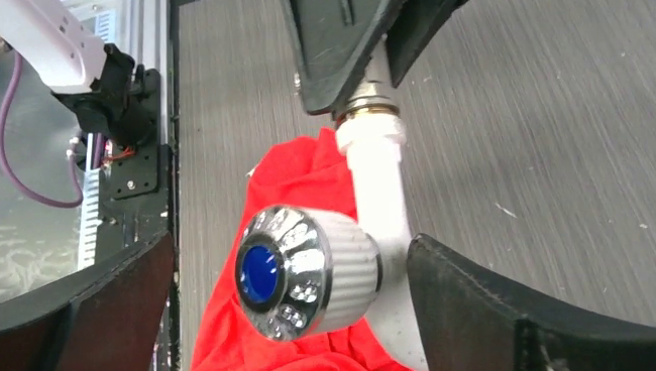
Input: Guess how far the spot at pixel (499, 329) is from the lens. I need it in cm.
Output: About 8.6 cm from the camera.
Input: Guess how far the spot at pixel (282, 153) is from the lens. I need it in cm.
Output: About 51.6 cm from the camera.
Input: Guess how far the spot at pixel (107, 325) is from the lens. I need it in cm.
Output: About 9.7 cm from the camera.
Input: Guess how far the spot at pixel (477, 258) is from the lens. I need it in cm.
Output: About 45.7 cm from the camera.
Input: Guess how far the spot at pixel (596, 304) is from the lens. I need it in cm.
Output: About 42.3 cm from the camera.
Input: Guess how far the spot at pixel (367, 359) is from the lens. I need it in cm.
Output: About 40.3 cm from the camera.
